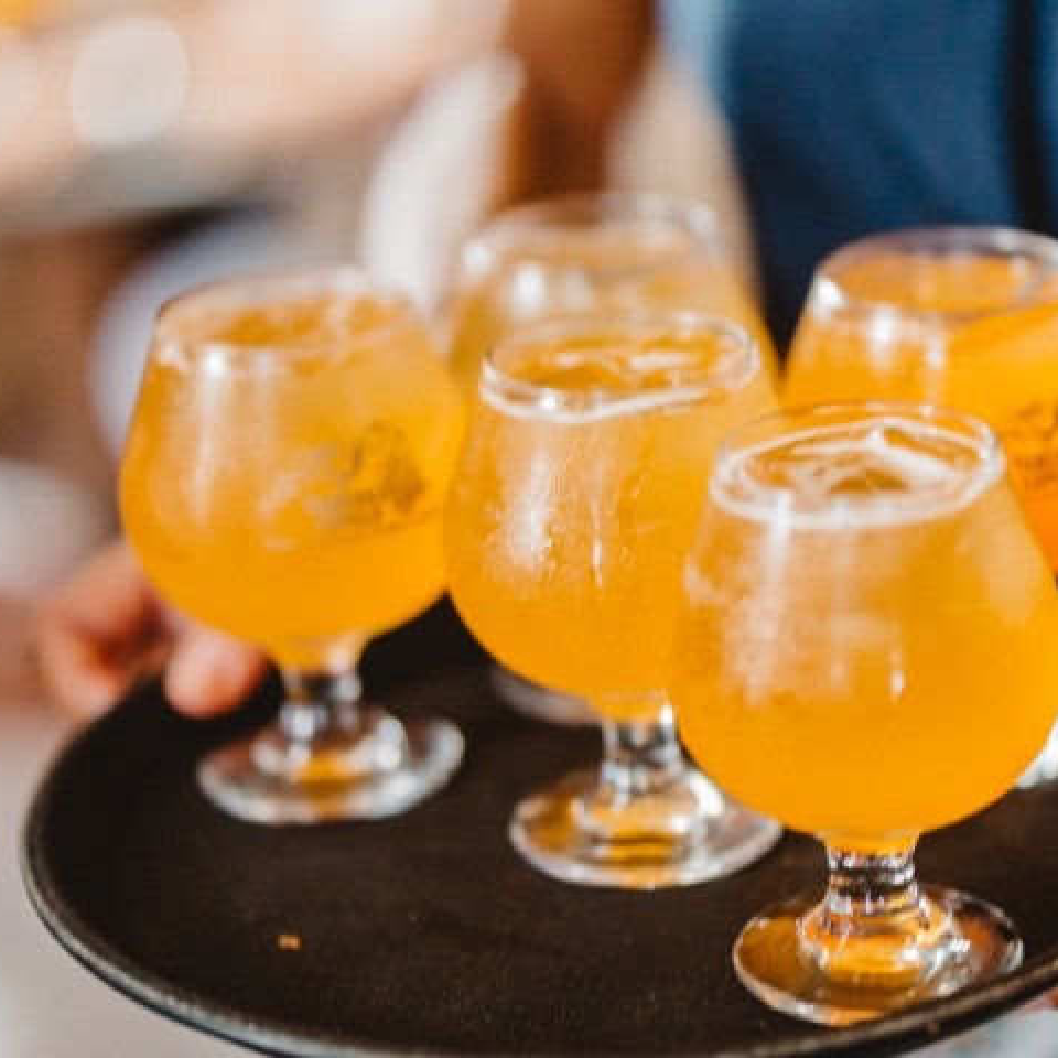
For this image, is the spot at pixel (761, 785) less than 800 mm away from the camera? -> yes
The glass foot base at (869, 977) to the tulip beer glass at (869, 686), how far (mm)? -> 82
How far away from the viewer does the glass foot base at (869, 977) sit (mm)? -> 659
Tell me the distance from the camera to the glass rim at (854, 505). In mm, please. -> 619
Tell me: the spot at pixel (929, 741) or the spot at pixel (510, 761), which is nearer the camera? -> spot at pixel (929, 741)
